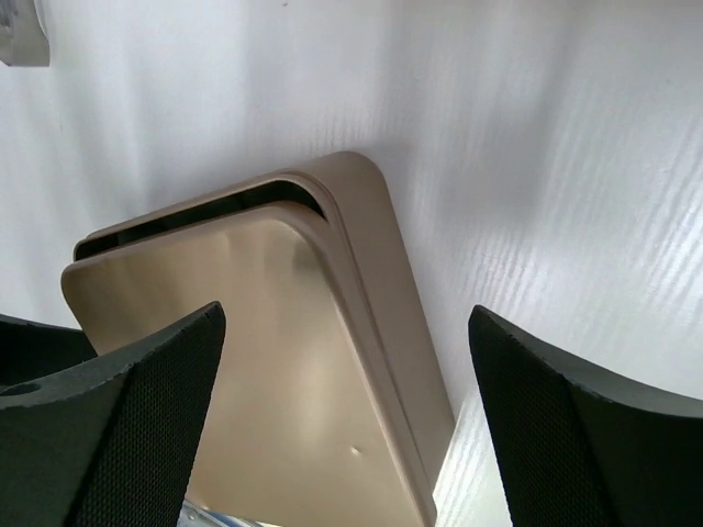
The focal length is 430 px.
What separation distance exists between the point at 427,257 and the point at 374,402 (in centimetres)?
7.8

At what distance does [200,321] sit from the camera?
126 millimetres

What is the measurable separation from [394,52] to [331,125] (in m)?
0.046

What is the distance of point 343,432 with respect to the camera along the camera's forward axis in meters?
0.194

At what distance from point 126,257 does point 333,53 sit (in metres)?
0.140

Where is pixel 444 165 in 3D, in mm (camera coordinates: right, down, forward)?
(42, -45, 197)

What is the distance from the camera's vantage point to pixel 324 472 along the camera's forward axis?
0.210 m

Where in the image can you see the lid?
(253, 362)

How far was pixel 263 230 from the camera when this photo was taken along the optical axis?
0.548 feet

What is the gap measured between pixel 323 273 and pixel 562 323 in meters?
0.118

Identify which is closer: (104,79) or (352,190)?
(352,190)

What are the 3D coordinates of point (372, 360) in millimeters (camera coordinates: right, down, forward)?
(8, 40, 176)

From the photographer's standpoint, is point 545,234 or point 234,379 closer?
point 545,234

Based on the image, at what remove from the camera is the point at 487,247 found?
0.665 feet

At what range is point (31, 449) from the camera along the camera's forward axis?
0.197 feet

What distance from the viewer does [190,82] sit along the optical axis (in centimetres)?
23.9

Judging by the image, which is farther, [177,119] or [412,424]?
[177,119]

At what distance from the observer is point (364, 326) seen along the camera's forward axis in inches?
6.88
